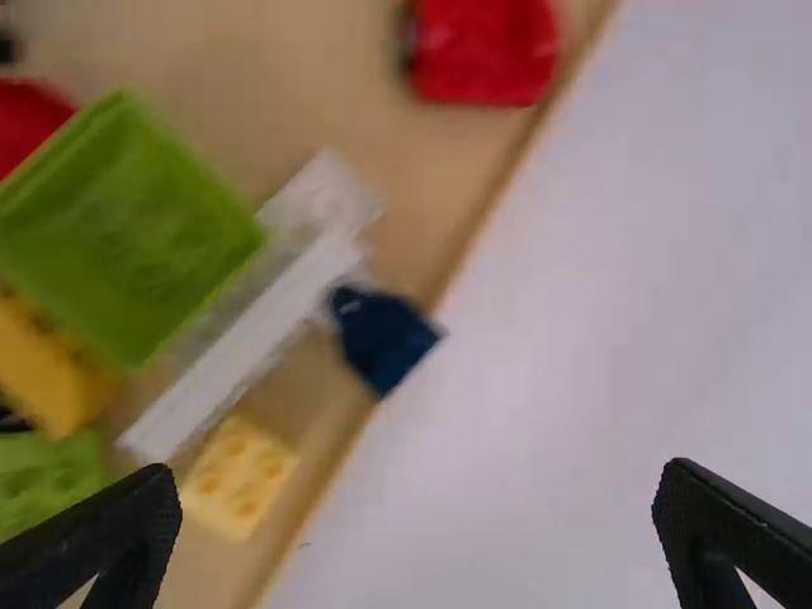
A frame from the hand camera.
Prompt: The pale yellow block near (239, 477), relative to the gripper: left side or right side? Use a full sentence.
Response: With the gripper as reference, the pale yellow block near (239, 477) sits to the left.

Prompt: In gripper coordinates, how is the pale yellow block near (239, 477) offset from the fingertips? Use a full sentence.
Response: It's 6.8 cm left, 6.6 cm down and 6.9 cm forward in the gripper's frame.

